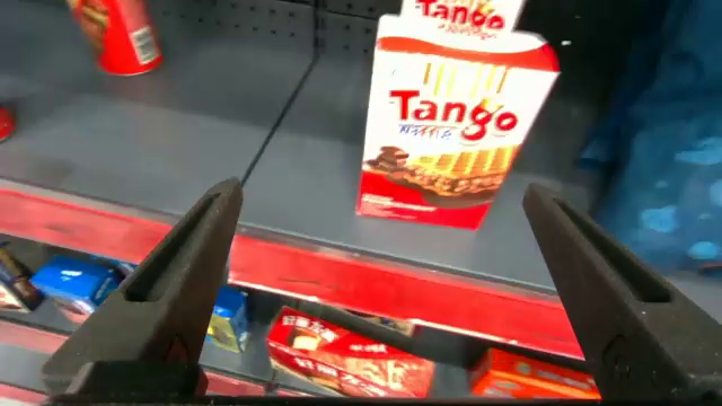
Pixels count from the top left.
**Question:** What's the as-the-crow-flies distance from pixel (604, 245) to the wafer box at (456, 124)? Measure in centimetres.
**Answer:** About 15.4 cm.

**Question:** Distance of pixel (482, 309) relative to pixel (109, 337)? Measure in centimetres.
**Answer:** Roughly 25.7 cm in a straight line.

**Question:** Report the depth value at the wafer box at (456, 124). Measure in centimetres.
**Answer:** About 23.4 cm from the camera.

